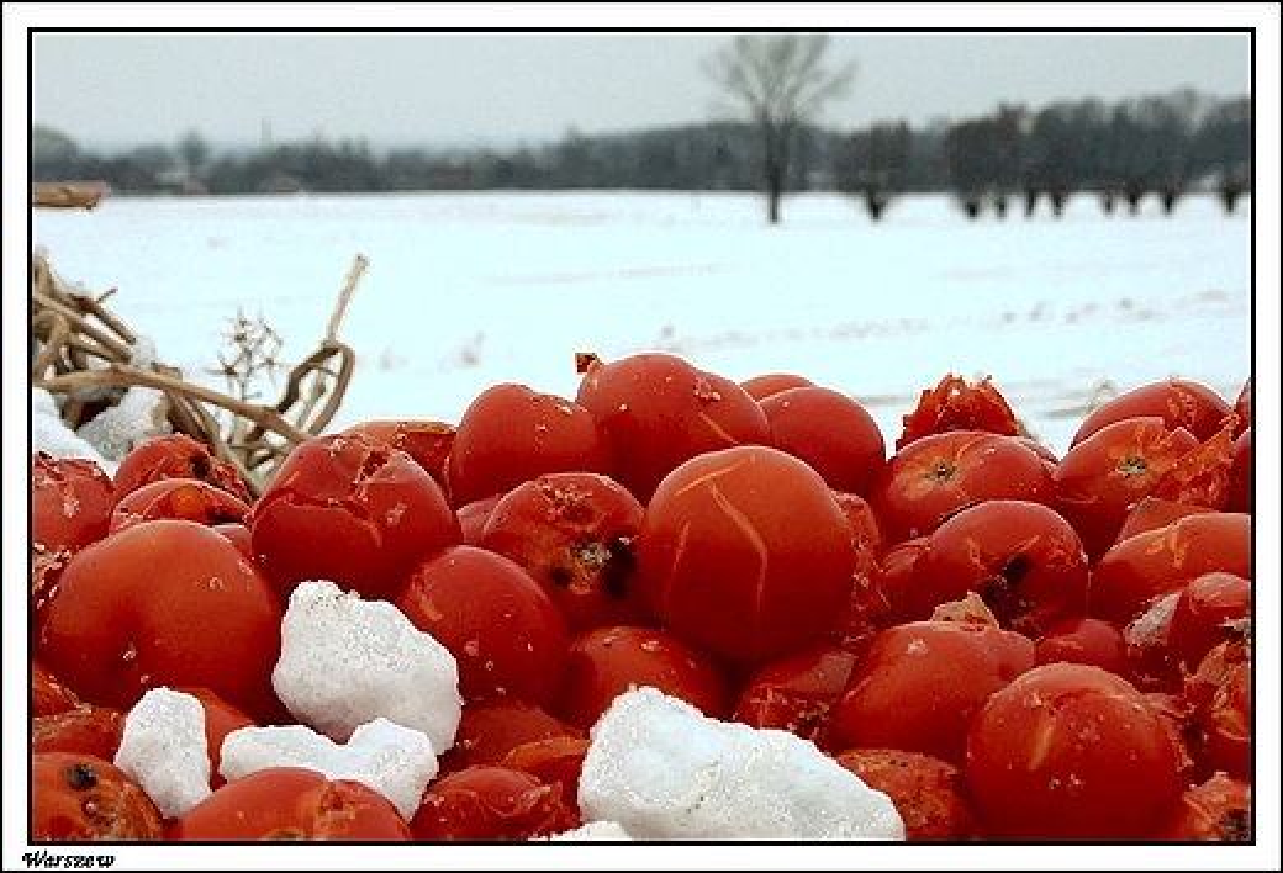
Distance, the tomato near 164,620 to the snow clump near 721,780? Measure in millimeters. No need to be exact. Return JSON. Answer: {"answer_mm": 183}
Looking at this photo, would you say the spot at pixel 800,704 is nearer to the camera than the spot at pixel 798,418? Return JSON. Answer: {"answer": true}
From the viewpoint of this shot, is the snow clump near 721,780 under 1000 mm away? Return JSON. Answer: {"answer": true}
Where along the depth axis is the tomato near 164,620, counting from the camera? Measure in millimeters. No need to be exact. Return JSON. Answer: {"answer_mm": 755}
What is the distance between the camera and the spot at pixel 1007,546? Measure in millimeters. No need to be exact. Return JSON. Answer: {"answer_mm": 799}
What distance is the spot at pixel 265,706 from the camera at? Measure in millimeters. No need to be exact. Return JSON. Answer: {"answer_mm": 761}
